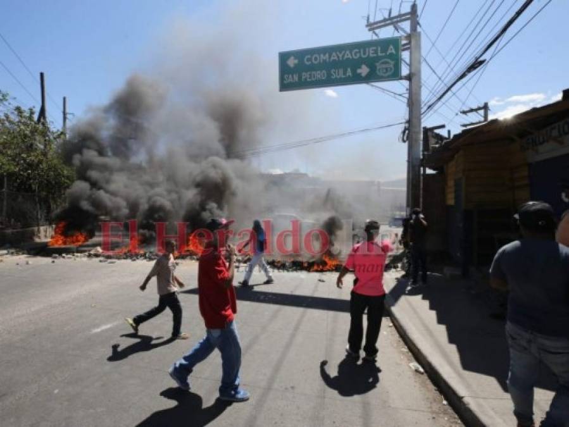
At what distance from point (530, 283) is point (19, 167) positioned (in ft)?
63.2

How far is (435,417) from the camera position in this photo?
3.14m

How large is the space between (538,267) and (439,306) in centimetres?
418

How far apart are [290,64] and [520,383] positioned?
8.83 meters

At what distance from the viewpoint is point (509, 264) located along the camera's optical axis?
2475mm

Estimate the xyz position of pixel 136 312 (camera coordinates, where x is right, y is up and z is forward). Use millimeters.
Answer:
(-2311, -1551, 6090)

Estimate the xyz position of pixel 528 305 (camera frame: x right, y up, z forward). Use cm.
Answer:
(149, -56, 238)

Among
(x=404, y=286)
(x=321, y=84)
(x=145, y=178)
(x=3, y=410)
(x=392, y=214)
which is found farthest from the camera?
(x=392, y=214)

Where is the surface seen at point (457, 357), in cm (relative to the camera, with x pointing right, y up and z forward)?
(181, -151, 409)

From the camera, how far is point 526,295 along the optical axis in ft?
7.84

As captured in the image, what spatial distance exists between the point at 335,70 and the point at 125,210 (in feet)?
41.9

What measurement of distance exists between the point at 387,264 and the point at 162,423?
8.66 metres

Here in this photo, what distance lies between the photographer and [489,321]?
5.27 meters

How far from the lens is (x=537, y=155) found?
21.0 feet

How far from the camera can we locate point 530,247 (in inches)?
94.2

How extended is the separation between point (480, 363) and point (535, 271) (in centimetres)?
199

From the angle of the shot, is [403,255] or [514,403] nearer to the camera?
[514,403]

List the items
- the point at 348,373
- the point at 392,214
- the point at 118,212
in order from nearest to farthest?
the point at 348,373 → the point at 118,212 → the point at 392,214

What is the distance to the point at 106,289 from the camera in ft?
25.9

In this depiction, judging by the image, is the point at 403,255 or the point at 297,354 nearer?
the point at 297,354

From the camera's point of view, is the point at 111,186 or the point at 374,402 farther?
the point at 111,186

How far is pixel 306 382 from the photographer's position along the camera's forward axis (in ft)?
12.1

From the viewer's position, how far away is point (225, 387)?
3.24m
